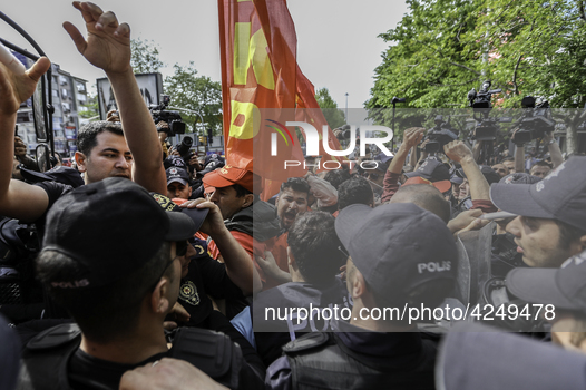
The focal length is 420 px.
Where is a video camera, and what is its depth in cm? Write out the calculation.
Pixel: (484, 111)
Edges: (482, 83), (486, 139)
Span in the image = √((486 - 482)² + (139 - 83)²) = 56 px
Actual span ≈ 38.0 cm
Distance from the camera = focal length × actual span / span in the image = 420 × 38.0 / 56 = 285.0 cm
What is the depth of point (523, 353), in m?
0.860
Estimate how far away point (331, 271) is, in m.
2.023
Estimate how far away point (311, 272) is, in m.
2.031
